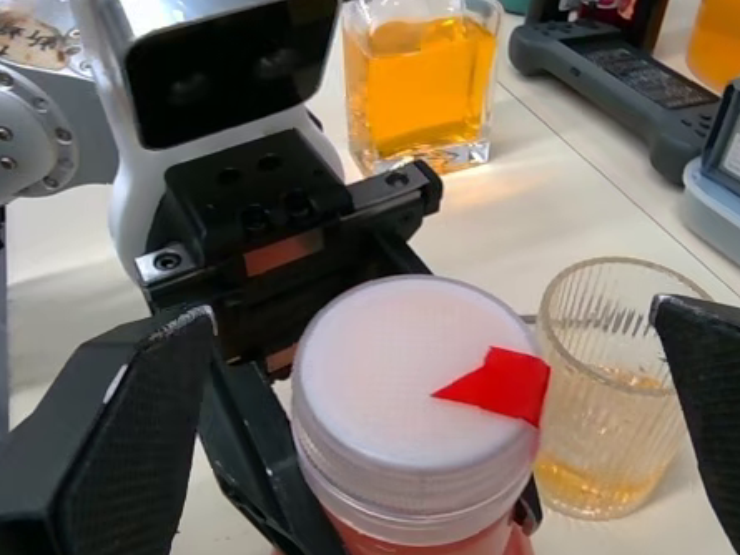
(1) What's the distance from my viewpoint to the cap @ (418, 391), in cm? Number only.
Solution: 9.2
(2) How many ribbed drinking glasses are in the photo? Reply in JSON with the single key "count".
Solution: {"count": 1}
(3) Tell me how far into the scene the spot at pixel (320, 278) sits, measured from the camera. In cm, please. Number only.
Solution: 15.7
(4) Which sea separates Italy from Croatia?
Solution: The Adriatic Sea
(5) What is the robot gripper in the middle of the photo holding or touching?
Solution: It appears to be holding a round plastic container with a whitish screw lid.
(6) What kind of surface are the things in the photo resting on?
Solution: They are on a pale, off-white tabletop.
